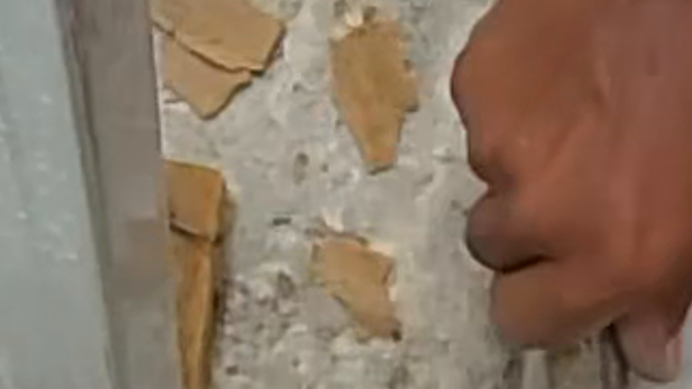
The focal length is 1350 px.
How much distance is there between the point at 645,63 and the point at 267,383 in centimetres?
20.5

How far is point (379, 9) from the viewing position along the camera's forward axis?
48.5cm

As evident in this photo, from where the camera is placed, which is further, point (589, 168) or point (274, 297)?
point (274, 297)

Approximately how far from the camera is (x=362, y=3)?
1.594 feet

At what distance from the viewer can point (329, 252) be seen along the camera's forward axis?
475 mm

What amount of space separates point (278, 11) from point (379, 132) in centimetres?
5.7

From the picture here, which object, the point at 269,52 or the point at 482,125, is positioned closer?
the point at 482,125

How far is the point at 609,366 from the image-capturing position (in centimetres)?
37.1

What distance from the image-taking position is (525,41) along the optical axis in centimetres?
33.4

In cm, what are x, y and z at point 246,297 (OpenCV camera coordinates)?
(-3.5, 3.6, 47.4)

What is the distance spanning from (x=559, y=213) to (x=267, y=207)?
170mm

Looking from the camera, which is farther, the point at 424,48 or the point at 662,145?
the point at 424,48

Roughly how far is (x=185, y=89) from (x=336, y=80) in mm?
54

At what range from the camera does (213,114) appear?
0.478 meters

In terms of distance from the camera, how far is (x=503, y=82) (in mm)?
338

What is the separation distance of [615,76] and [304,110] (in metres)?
0.177

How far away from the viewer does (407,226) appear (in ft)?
1.565

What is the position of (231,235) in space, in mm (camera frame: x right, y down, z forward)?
(-40, 14, 475)

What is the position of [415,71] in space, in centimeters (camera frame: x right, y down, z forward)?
(2.5, -4.4, 48.1)

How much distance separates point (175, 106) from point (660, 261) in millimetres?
212

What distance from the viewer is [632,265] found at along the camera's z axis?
12.78 inches
